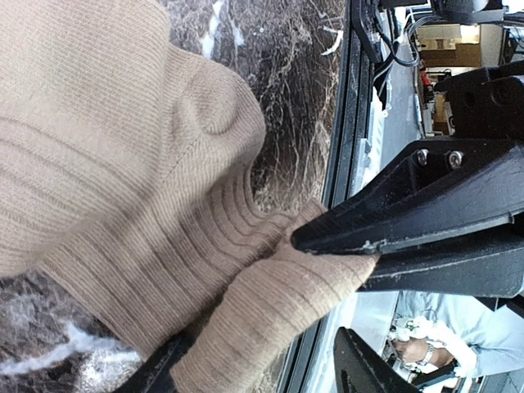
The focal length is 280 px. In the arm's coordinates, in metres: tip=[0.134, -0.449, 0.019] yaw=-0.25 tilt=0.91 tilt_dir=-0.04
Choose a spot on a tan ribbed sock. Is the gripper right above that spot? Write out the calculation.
Tan ribbed sock: pixel (273, 300)
Going straight down, the gripper lands at: (214, 320)
Offset right in the image ≈ -0.006 m, ignoring height (the point only appears right of the landing spot because of the viewpoint)
Offset up in the image ≈ 0.029 m
Image right, in the arm's axes = (cos(yaw), sin(yaw)) = (cos(-0.25), sin(-0.25)) = (0.969, -0.247)
Image up, in the arm's axes = (-sin(yaw), cos(yaw)) = (0.247, 0.969)
Move = offset right * image right + offset up * image up = -0.006 * (0.969, -0.247) + 0.029 * (0.247, 0.969) = (0.001, 0.030) m
Goal = tip + move = (0.134, -0.449) + (0.001, 0.030) = (0.135, -0.419) m
Length of the move = sqrt(0.001^2 + 0.030^2) = 0.030 m
Lined up (within 0.02 m)? 0.030 >= 0.02, so no
